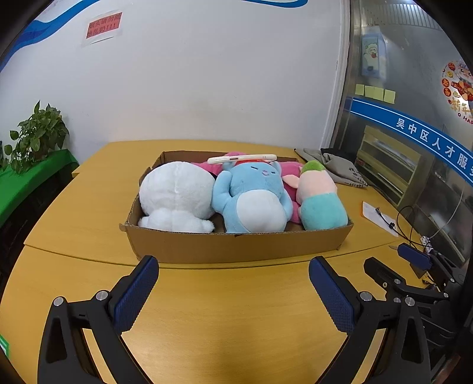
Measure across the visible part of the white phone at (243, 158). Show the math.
True span: about 14.9 cm
Opposite edges: (207, 160), (276, 157)
Apparent span = sqrt((276 - 207)^2 + (160 - 157)^2) = 69 px
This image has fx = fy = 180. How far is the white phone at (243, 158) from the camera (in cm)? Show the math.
Depth = focal length * true span / apparent span = 180 * 14.9 / 69 = 38.9 cm
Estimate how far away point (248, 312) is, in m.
0.249
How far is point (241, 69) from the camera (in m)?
0.744
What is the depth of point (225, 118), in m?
0.893
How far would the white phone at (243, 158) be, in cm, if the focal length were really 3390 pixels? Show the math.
Depth = focal length * true span / apparent span = 3390 * 14.9 / 69 = 732.0 cm
